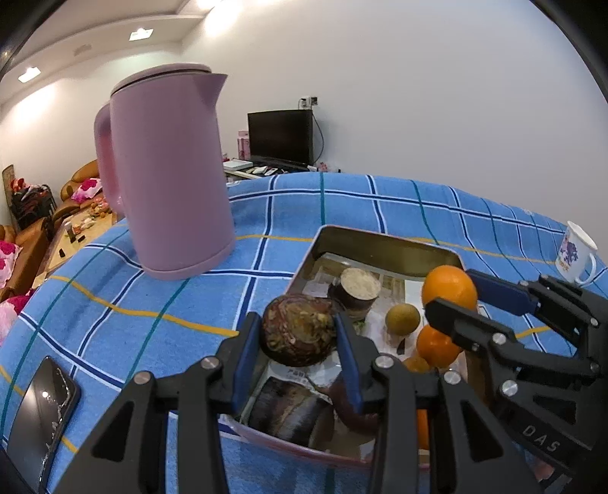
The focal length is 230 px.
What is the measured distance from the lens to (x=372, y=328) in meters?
0.182

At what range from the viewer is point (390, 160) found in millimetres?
1304

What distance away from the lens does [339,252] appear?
0.818 feet

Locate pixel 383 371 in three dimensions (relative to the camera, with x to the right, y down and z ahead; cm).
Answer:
(3.0, 3.9, 7.0)

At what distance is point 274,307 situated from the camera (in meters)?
0.112

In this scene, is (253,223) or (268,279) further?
(253,223)

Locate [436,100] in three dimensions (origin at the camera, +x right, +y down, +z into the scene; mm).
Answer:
(784, -905, 907)

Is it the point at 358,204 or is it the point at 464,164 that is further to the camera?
the point at 464,164

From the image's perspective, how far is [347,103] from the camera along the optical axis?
1.306 m

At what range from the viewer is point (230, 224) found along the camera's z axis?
0.276 meters

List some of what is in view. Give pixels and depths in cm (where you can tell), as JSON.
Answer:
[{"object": "tall pink kettle", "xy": [167, 175], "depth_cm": 18.4}, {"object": "metal tin", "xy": [380, 249], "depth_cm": 23.0}, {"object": "phone", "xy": [38, 414]}, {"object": "blue checked cloth", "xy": [152, 304], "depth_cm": 19.7}, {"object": "white floral mug", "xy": [576, 249]}]

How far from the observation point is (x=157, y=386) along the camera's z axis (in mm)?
63

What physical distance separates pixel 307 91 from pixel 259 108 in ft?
2.082

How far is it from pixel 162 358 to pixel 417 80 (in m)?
1.578

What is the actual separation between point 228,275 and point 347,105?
1579mm

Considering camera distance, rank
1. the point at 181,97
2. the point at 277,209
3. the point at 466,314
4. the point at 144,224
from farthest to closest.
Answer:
the point at 277,209 → the point at 144,224 → the point at 181,97 → the point at 466,314

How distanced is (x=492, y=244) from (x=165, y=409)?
17.46 inches

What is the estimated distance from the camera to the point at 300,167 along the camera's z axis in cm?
165.8
